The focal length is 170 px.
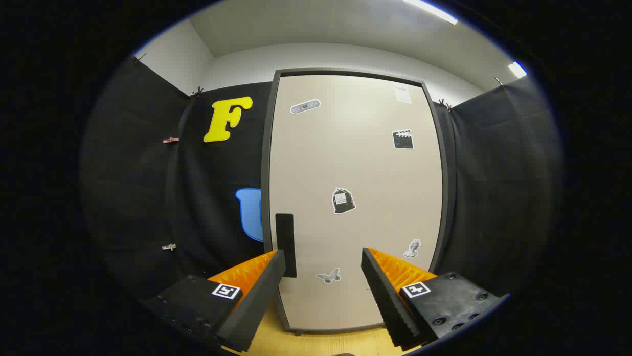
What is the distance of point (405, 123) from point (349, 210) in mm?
230

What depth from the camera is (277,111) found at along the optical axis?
0.986 ft

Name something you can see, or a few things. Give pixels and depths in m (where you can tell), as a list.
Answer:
- dark vertical handle [286,244]: 0.274 m
- light wooden floor [319,344]
- black bag [342,201]: 0.279 m
- butterfly [327,277]: 0.268 m

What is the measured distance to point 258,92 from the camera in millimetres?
817

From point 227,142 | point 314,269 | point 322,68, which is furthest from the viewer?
point 227,142

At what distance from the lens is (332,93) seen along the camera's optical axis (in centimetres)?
30.3

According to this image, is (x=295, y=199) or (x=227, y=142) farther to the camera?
(x=227, y=142)

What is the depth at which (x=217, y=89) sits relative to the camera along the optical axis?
2.636 feet

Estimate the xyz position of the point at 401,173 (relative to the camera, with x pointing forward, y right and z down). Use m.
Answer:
(0.280, 0.156, -0.011)

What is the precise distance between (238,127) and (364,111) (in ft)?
2.34

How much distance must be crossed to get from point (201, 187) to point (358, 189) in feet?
2.62

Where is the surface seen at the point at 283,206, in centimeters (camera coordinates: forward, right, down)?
(28.1, -5.6, 5.7)

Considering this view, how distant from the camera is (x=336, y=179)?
283 mm

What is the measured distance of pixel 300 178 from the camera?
285 millimetres

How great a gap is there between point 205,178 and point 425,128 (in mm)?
920

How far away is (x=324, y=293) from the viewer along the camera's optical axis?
0.878 ft

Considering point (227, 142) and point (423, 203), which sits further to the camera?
point (227, 142)

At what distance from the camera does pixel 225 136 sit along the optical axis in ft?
2.51
